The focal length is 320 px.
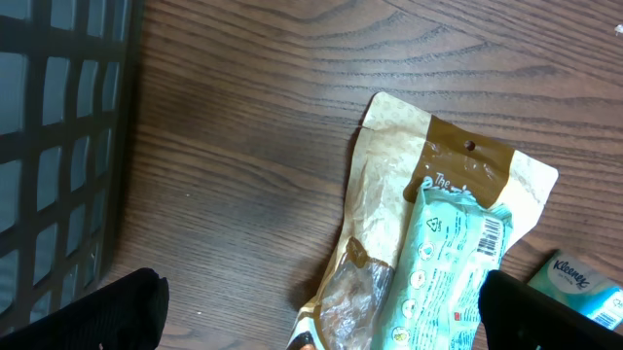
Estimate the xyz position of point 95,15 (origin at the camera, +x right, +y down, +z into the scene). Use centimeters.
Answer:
(-9.4, -6.9, 13.4)

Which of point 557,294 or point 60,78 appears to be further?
point 557,294

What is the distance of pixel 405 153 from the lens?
0.21 meters

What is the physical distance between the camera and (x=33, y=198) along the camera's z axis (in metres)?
0.13

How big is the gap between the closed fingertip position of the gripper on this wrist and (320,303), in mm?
145

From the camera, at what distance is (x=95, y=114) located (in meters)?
0.16

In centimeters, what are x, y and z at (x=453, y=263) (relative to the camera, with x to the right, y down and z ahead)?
(9.2, 5.8, 20.6)

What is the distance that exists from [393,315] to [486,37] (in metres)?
0.20

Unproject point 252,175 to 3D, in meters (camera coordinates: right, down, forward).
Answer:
(-0.045, 0.000, 0.234)

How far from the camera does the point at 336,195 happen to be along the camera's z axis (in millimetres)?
239

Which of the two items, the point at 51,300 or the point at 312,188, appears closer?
the point at 51,300

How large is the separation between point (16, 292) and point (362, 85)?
21.3 cm

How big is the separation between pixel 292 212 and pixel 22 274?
0.505 feet

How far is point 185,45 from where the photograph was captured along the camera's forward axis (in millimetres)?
209

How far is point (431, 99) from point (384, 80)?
37mm

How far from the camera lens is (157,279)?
92 millimetres

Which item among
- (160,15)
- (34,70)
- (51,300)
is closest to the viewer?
(34,70)

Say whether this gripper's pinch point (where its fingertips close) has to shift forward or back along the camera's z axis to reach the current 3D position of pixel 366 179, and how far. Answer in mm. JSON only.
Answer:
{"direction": "forward", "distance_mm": 119}

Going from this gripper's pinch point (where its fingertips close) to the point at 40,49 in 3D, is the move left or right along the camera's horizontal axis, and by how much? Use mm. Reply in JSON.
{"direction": "left", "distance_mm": 94}

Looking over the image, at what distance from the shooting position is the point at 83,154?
15.5 centimetres

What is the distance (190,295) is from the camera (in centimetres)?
26.0

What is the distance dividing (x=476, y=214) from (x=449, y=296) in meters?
0.06

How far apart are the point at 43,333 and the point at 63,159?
0.360ft

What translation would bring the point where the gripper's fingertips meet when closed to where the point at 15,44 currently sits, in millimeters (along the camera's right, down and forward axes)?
(-93, -75, 3)

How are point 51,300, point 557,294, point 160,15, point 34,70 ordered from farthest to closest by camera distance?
point 557,294 > point 160,15 > point 51,300 > point 34,70

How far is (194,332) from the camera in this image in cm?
27.0
